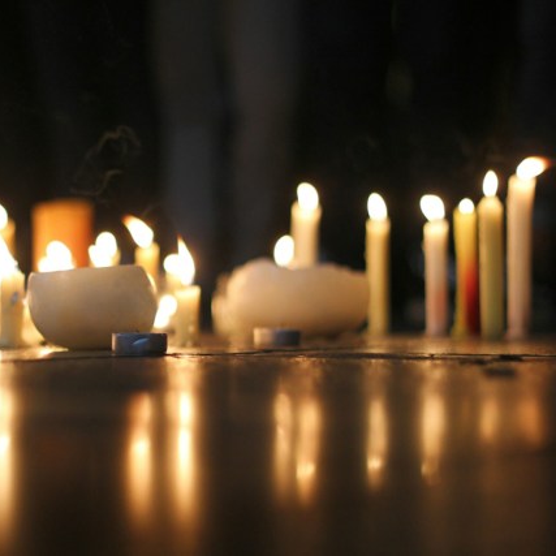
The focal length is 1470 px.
Operator: Please tell me the depth of the yellow candle near [520, 245] as seen from the camera. [m]
Robot: 1.20 meters
Operator: the spot at pixel [309, 152] or the spot at pixel [89, 328] nearer to camera
Robot: the spot at pixel [89, 328]
Operator: Tell me if the spot at pixel [223, 110] is beyond 0.67 meters from the camera. (yes/no)
Robot: yes
Operator: how far away is the spot at pixel [429, 142] from the camera in this shot
[m]
Robot: 1.42 meters
Operator: How far is it from the spot at pixel [309, 152] over to the yellow candle near [520, 245]? [m]
Robot: 0.33 meters
Operator: How far do you reckon the spot at pixel [429, 142] is from the spot at pixel [89, 328]? [m]
Robot: 0.55 meters
